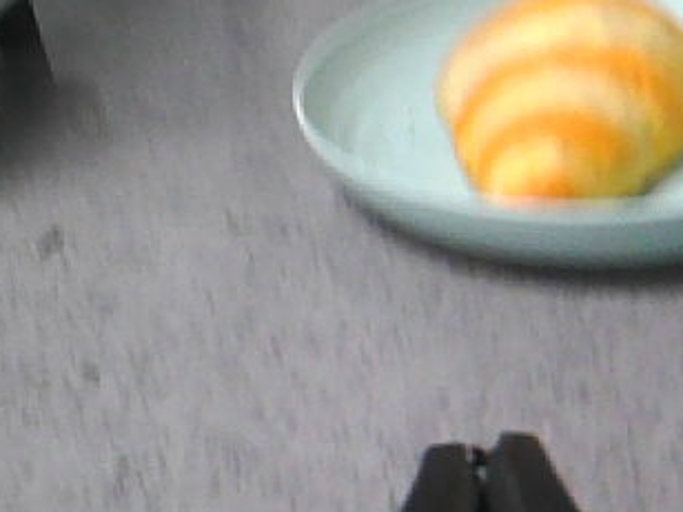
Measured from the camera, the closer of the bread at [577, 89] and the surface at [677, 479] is the surface at [677, 479].
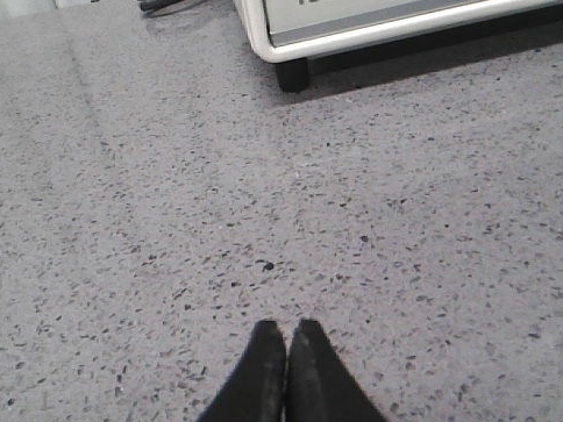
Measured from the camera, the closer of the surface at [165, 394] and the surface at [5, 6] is the surface at [165, 394].
